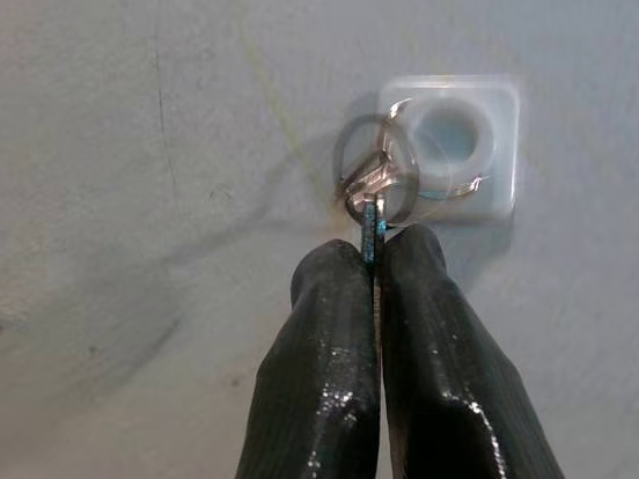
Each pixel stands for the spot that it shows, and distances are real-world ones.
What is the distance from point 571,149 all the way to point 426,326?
9.0 cm

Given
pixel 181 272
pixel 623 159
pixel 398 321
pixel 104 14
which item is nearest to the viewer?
pixel 398 321

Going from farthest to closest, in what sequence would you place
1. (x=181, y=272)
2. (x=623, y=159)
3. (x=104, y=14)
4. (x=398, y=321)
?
(x=104, y=14), (x=181, y=272), (x=623, y=159), (x=398, y=321)

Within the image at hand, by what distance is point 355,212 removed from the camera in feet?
0.451

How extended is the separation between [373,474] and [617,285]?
92 millimetres

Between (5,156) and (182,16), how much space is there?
8.8cm

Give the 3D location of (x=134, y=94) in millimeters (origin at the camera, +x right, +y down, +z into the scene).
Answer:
(-68, -54, 170)

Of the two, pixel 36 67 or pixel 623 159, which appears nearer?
pixel 623 159

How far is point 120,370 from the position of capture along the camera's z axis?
0.503 feet

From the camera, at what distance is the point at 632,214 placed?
122 millimetres

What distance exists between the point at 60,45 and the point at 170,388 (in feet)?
0.460

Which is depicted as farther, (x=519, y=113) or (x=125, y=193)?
(x=125, y=193)

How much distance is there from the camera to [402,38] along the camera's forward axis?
0.473 feet

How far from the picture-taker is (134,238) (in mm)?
159

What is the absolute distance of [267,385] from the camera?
63 mm

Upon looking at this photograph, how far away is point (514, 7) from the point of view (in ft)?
0.448

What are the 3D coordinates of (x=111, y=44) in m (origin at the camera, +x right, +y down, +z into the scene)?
(-0.080, -0.075, 0.176)

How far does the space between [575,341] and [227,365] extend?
3.90 inches

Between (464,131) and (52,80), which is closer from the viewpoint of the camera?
(464,131)

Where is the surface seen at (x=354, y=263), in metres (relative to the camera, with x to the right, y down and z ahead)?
(0.007, 0.004, 0.088)

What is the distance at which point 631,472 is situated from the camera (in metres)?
0.111

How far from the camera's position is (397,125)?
0.134 metres

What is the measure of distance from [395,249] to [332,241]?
0.62 inches
